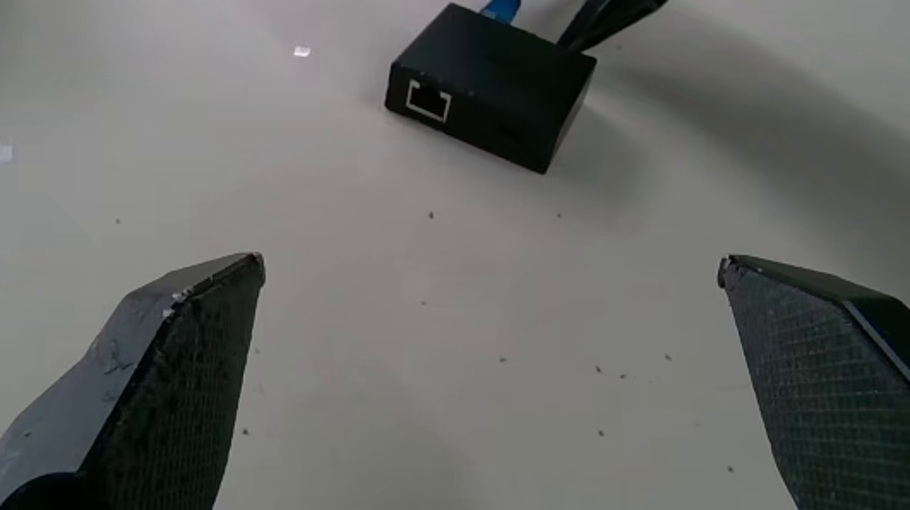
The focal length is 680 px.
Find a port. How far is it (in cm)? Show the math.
Pixel: (427, 103)
Endpoints: (408, 94), (448, 110)
Apparent span = sqrt((448 - 408)**2 + (110 - 94)**2) = 43 px
Real span ~ 1.4 cm
Depth = focal length * real span / apparent span = 680 * 1.4 / 43 = 22.1 cm
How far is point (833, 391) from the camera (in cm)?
7.5
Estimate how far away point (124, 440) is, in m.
0.060
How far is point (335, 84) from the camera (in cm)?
22.6
